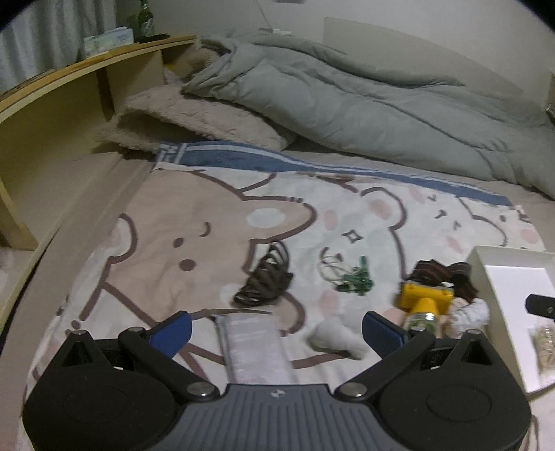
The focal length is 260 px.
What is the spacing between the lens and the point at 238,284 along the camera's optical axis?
35.3 cm

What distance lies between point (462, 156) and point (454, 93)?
0.412 meters

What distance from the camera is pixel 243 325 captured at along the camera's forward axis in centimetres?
29.1

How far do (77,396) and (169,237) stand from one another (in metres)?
0.368

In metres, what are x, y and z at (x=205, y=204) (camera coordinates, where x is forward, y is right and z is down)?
(0.452, -0.129, -0.089)

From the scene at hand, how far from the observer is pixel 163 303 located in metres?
0.309

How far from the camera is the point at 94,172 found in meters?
0.495

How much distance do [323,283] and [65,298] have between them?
1.314 ft

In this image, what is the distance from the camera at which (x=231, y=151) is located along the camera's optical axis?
0.529m

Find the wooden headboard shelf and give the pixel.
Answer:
(87, 66)

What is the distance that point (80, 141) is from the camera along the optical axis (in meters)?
0.630

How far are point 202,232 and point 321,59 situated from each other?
2.375ft

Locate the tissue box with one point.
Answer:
[108, 39]

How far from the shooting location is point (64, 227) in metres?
0.395

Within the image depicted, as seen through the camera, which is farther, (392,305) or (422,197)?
(422,197)

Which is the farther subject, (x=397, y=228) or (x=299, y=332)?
(x=397, y=228)

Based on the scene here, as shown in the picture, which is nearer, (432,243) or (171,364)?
(171,364)

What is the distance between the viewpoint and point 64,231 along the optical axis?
1.274 ft

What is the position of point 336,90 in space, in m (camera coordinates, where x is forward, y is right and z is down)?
(0.619, 0.172, -0.466)
